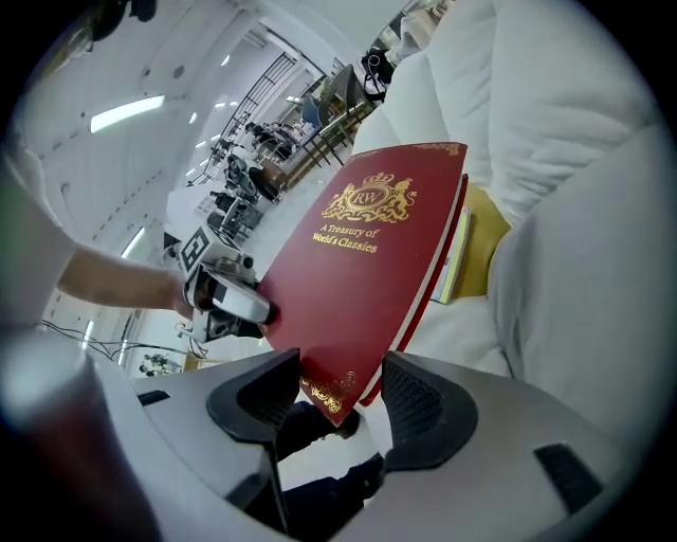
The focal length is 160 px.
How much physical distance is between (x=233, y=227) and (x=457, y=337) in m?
4.838

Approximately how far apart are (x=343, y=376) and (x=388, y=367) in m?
0.028

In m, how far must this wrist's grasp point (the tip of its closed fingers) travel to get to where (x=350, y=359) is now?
0.023

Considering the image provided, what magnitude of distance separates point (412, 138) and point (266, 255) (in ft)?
6.647

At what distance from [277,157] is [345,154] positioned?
2.204 m

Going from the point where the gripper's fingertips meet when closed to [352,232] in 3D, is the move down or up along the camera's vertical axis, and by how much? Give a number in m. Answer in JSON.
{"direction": "up", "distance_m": 0.084}

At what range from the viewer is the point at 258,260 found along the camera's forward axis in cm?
214.9

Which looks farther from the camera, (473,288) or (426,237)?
(473,288)

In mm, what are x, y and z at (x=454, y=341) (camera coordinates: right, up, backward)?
(177, -106, -207)

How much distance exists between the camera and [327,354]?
0.097 metres

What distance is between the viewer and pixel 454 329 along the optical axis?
0.217m

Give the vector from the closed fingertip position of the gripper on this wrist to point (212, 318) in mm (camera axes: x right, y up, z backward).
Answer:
(-165, -7, -69)

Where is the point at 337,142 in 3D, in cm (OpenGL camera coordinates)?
(-4.3, 202.1, -206.3)

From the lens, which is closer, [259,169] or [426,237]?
[426,237]

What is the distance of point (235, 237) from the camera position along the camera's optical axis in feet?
12.908

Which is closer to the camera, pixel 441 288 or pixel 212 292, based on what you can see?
pixel 212 292

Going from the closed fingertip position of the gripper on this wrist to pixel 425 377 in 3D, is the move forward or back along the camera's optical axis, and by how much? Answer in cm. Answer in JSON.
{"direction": "back", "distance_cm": 5.2}

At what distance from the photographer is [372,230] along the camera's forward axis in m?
0.112

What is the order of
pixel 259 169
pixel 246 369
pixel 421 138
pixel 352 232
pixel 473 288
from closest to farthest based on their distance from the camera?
pixel 246 369 < pixel 352 232 < pixel 473 288 < pixel 421 138 < pixel 259 169

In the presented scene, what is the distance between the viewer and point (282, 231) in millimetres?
1904

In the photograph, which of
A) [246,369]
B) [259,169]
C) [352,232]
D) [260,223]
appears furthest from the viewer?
[260,223]

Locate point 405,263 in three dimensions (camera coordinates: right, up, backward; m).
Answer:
(0.040, 0.006, -0.095)

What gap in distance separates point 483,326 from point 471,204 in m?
0.230

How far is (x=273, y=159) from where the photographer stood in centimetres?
285.8

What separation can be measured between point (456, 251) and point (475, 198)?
130 millimetres

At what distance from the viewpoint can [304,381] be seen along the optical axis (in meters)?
0.108

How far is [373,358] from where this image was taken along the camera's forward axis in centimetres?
9.4
